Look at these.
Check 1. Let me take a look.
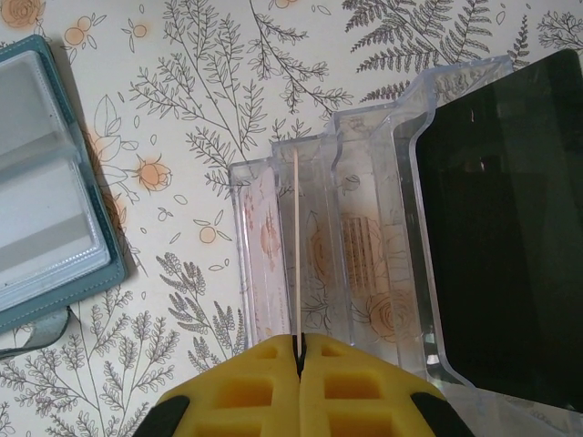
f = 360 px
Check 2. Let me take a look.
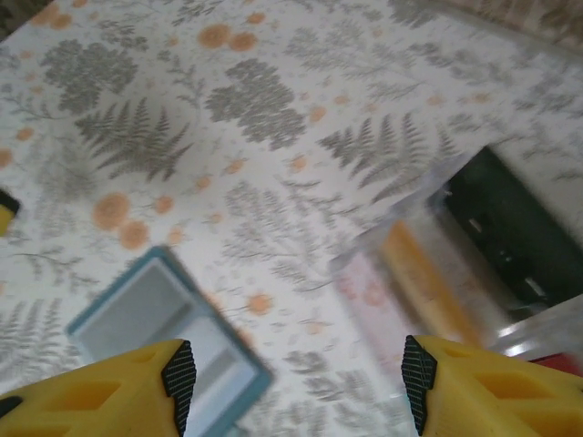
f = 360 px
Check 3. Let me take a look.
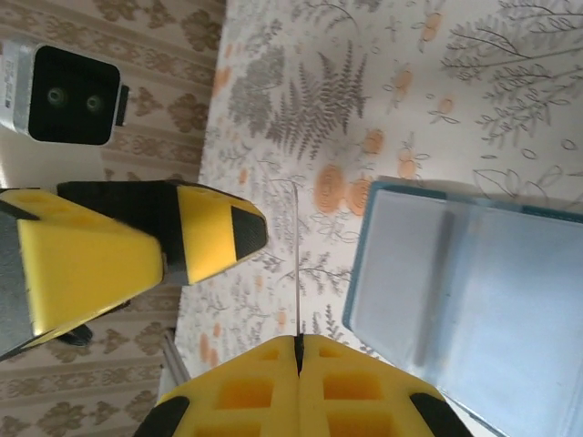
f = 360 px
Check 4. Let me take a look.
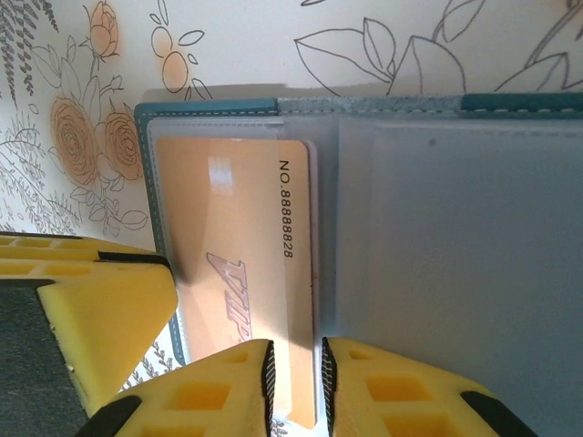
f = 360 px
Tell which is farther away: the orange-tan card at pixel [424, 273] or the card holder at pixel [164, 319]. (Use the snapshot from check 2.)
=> The card holder is further.
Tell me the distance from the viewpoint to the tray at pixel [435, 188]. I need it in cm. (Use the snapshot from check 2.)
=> It's roughly 21.7 cm from the lens.
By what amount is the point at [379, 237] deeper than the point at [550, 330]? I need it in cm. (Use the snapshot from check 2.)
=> Something like 7.6 cm.
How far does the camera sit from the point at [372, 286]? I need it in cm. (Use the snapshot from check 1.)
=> Approximately 18.4 cm.
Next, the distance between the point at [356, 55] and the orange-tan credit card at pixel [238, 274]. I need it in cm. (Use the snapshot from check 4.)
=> That's roughly 6.4 cm.
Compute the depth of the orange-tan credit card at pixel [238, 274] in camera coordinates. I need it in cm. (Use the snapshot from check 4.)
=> It's roughly 10.1 cm from the lens.
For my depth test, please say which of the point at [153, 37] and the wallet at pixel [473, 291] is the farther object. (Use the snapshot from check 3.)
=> Looks like the point at [153, 37].
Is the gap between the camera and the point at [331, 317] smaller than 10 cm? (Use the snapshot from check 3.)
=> No
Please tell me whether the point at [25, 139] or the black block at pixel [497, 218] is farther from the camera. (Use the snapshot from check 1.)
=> The point at [25, 139].
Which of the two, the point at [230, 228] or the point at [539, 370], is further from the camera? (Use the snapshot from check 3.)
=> The point at [230, 228].
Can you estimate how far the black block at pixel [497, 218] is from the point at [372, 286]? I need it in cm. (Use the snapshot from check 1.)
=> That's roughly 9.5 cm.
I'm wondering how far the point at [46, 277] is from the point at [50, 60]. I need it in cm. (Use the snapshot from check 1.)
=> It's about 12.6 cm.
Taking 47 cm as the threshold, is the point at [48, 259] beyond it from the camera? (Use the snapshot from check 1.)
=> No
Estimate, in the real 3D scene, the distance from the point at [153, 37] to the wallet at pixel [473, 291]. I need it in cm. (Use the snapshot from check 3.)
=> That's roughly 61.1 cm.
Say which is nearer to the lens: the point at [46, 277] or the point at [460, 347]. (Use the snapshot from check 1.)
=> Should be the point at [460, 347].
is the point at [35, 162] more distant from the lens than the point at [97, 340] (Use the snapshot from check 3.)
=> No
